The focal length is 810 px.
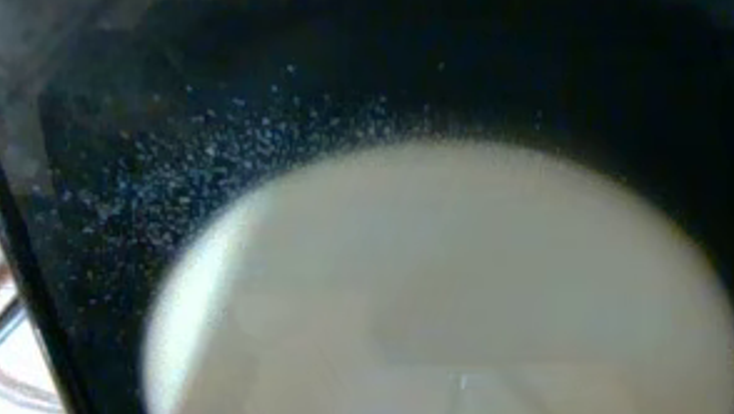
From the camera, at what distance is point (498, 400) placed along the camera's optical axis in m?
0.073

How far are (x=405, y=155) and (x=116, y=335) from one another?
32 mm

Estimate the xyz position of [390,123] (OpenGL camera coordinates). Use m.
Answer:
(0.002, 0.006, -0.065)

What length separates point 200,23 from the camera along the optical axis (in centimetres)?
6.4

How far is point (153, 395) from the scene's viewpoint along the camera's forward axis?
0.077 m

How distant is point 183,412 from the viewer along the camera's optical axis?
78 mm

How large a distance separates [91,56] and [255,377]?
0.030m

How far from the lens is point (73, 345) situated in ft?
0.252

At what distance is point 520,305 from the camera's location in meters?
0.069

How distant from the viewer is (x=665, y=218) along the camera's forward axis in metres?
0.065

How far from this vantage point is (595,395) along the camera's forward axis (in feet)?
0.237

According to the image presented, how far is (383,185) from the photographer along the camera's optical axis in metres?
0.067

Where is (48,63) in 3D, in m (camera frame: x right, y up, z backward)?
(-0.024, 0.011, -0.067)

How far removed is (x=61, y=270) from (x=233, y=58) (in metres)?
0.025

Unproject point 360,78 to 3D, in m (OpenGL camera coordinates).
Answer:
(0.000, 0.010, -0.064)

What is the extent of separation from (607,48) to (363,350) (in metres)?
0.033
